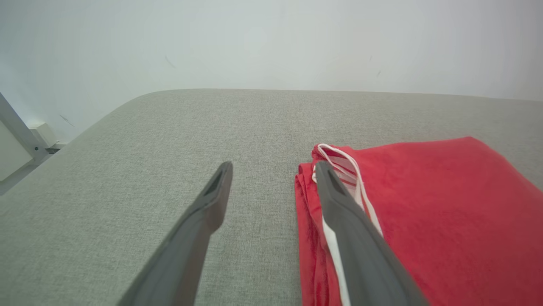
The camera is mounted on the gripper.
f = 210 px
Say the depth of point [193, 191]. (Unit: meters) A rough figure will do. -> 0.20 meters
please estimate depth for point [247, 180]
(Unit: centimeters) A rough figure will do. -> 21 centimeters
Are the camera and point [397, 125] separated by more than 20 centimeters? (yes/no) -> yes
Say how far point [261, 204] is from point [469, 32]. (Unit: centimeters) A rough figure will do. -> 70 centimeters
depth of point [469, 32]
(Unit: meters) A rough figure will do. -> 0.49 meters
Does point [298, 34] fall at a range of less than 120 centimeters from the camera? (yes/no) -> yes
